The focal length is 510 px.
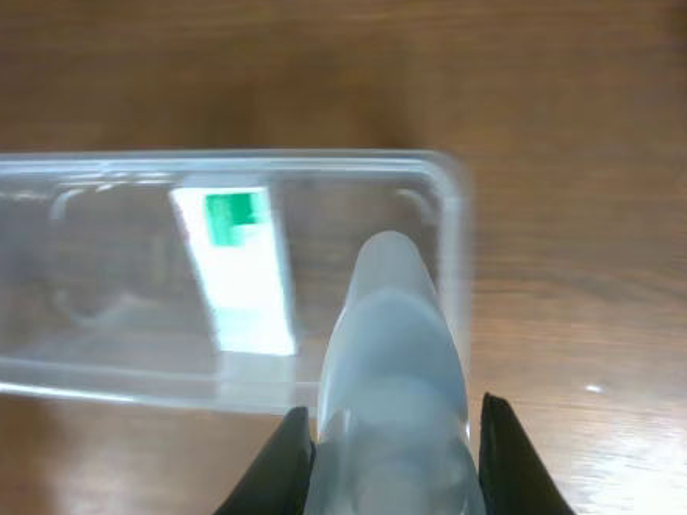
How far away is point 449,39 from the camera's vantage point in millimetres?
318

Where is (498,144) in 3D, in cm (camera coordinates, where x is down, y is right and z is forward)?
(-7.2, 10.0, 32.0)

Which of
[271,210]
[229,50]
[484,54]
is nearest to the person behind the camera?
[271,210]

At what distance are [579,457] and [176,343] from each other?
11.60 inches

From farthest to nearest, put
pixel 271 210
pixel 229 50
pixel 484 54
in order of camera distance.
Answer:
pixel 229 50 → pixel 484 54 → pixel 271 210

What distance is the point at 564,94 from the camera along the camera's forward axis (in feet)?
1.011

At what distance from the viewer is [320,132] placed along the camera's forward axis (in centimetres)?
34.2

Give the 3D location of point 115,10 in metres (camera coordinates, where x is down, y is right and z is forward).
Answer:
(-0.176, -0.162, 0.363)

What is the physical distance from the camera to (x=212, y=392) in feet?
1.254

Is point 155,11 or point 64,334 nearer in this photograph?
point 155,11

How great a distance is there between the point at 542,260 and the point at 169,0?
0.310 m

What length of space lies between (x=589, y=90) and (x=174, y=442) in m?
0.383

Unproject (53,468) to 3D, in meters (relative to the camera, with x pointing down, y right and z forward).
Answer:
(0.170, -0.232, 0.419)

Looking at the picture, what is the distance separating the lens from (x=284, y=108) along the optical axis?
34.6 cm

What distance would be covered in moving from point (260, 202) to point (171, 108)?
133mm

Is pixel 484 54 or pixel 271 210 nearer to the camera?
pixel 271 210

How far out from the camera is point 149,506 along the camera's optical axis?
1.330 feet

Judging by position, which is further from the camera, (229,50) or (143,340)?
(143,340)

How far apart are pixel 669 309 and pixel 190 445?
13.75 inches

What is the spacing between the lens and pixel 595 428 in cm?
32.9

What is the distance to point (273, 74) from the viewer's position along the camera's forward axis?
13.56 inches

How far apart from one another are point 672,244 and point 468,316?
0.134 metres

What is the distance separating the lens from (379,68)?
329 mm
